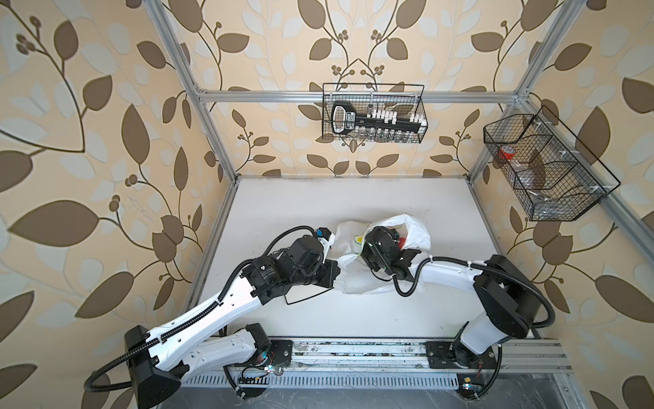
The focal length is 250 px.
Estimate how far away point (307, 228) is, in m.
0.682
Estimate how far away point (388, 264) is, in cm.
67.7
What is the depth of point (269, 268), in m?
0.506
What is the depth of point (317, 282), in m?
0.619
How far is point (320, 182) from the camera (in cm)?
121.7
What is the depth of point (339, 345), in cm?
77.9
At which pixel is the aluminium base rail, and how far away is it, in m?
(314, 363), 0.737 m
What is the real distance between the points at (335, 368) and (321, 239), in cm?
39.9
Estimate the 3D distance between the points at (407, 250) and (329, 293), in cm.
33.2
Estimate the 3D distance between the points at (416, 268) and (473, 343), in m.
0.232
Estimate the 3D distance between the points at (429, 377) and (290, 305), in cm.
46.5
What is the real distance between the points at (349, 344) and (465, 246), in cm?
57.6
